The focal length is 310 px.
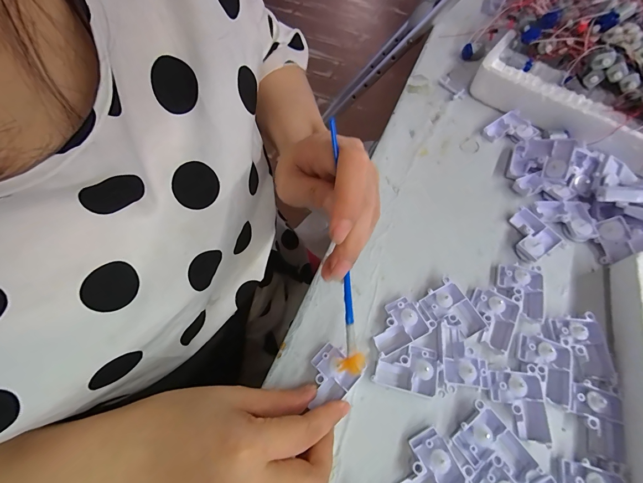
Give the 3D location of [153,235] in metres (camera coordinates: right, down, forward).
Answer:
(-0.110, -0.004, 0.205)

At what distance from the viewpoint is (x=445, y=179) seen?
340 mm

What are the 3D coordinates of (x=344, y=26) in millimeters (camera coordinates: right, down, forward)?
(140, -1312, 1911)

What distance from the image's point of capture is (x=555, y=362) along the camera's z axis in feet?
0.796

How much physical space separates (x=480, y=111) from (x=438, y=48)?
0.427 ft

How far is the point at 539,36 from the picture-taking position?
1.214 ft

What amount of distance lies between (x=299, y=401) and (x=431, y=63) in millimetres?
449

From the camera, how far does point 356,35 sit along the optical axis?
1864 mm

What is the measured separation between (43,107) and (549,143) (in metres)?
0.412

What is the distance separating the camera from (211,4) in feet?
0.640

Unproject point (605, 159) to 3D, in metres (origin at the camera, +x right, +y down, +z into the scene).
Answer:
(0.288, -0.083, 0.317)

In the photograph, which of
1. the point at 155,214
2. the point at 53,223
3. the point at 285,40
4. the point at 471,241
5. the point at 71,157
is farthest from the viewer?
the point at 285,40

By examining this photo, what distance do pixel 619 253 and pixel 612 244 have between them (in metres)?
0.010

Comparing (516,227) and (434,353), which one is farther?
(516,227)

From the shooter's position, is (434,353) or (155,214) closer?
(155,214)

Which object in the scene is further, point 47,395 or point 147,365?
point 147,365

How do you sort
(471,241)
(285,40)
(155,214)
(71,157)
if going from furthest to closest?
(285,40), (471,241), (155,214), (71,157)

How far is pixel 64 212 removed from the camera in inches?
6.35

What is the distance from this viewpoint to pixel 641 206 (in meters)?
0.284

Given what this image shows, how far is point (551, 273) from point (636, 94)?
0.784ft

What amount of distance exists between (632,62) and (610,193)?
0.179 metres

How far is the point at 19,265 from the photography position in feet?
0.498

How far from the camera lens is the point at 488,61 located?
37.5cm
